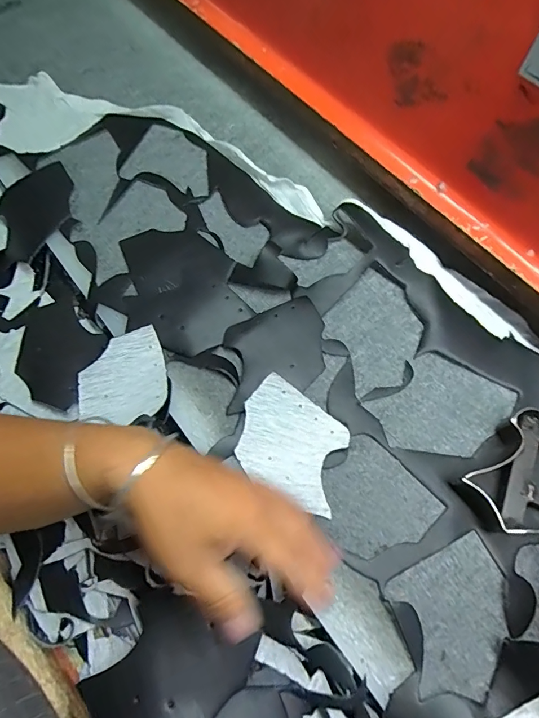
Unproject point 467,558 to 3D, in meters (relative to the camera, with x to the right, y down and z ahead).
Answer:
(0.170, 0.171, 0.373)

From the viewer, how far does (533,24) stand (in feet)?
0.965

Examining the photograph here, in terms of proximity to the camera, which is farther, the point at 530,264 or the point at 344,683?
the point at 530,264

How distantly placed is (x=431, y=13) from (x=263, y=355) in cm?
31.8

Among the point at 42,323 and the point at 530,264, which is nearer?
the point at 530,264

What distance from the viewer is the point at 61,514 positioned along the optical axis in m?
0.298

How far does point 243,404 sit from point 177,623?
188mm

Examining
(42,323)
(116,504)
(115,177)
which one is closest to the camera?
(116,504)

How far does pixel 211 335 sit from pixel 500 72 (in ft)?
1.060

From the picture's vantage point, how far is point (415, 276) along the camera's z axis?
469 mm

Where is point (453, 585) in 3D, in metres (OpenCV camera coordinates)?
(0.154, 0.190, 0.365)

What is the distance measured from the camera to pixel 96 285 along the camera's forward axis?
46.7 centimetres

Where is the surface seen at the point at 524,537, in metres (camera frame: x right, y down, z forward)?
(0.222, 0.156, 0.379)

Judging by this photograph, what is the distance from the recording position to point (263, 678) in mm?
350

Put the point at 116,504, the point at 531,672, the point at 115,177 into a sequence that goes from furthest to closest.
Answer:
the point at 115,177 > the point at 531,672 > the point at 116,504

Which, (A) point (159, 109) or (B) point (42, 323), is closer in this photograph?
(B) point (42, 323)

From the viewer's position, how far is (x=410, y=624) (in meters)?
0.351

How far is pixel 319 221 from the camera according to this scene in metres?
0.501

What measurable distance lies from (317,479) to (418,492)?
0.308 ft

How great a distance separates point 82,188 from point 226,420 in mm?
332

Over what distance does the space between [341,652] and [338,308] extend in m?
0.311

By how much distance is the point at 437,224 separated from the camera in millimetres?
446

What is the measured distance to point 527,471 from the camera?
1.260 feet
